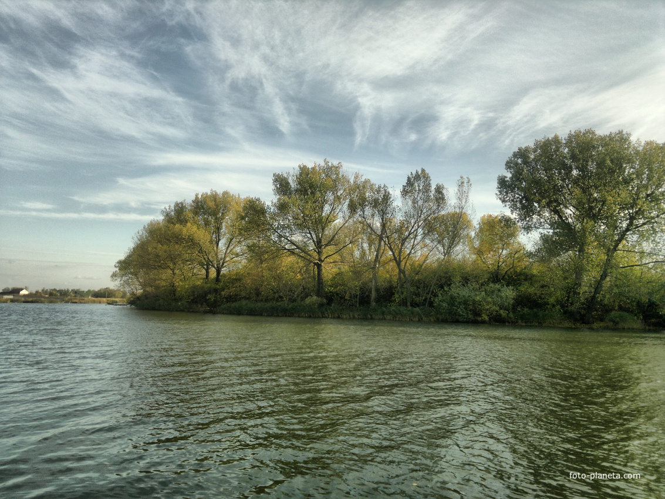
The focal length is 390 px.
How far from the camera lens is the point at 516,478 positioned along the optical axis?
17.7ft

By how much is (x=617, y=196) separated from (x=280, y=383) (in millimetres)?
36413

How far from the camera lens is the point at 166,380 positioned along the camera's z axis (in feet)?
36.4

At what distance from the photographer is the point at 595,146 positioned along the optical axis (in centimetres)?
3634

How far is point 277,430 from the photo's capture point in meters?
7.09

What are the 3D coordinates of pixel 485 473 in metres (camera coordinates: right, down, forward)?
(2.16, 3.17, 5.54)

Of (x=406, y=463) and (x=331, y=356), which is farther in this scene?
(x=331, y=356)

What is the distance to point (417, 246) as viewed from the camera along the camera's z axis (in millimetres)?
44031

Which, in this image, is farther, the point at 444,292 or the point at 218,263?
the point at 218,263

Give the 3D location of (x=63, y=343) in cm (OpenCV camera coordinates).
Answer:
(-1286, 450, 1867)

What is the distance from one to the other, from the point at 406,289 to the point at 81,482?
42.6 metres

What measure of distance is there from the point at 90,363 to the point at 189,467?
10.3 metres

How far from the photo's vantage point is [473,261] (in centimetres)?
4481

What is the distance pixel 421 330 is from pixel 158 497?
25.8 metres

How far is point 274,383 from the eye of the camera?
10.8 metres

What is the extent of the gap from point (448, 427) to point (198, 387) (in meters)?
6.40

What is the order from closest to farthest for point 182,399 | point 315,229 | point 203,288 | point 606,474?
1. point 606,474
2. point 182,399
3. point 315,229
4. point 203,288

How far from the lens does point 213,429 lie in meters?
7.11

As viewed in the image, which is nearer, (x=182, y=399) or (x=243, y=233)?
(x=182, y=399)

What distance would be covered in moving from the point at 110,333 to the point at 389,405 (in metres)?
21.7

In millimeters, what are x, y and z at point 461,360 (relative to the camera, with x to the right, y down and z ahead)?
(5069, 4366, 15359)

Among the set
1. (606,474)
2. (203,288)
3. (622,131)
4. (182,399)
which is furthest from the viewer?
(203,288)

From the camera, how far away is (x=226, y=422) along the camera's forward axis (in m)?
7.51
